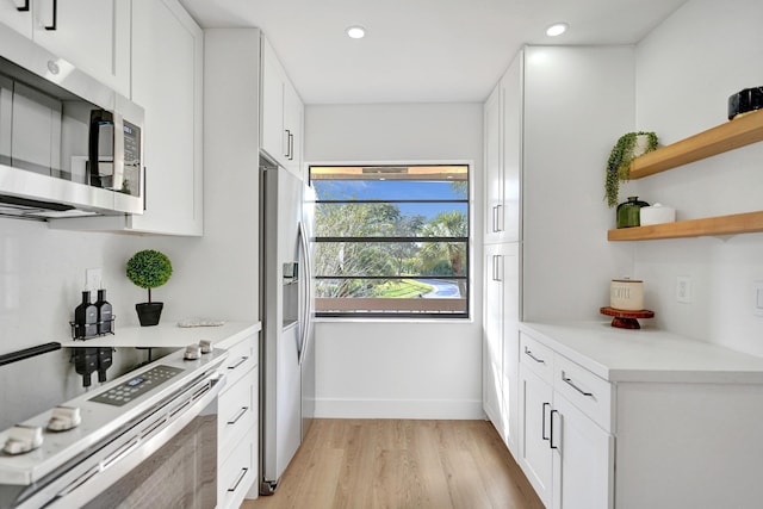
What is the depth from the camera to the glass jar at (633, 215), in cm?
221.5
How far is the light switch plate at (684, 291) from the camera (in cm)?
198.2
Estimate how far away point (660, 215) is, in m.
2.01
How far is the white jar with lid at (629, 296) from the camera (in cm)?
212.7
